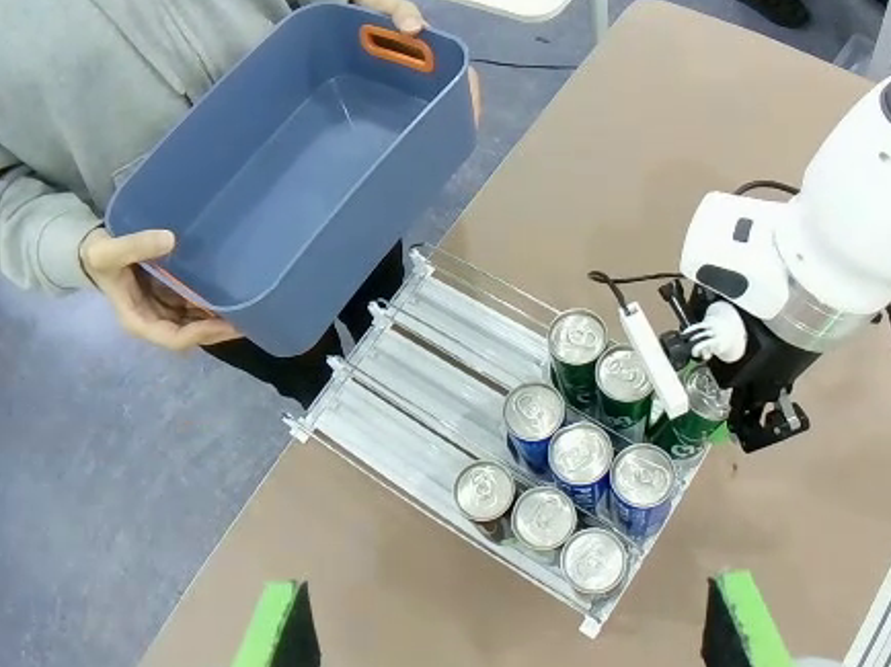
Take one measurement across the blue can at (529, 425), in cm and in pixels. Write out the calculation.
True size ≈ 4.2 cm
Edges: (506, 419), (555, 433)
Size in the image = √((555 − 506)² + (433 − 419)²) = 51 px
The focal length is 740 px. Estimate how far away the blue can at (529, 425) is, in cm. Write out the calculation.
Distance = focal length × true size ÷ size in the image = 740 × 4.2 ÷ 51 = 60.9 cm
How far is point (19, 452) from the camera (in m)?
1.83
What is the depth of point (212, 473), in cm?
173.7
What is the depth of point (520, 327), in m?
0.78
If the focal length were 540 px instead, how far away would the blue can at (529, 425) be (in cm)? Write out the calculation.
Distance = focal length × true size ÷ size in the image = 540 × 4.2 ÷ 51 = 44.5 cm
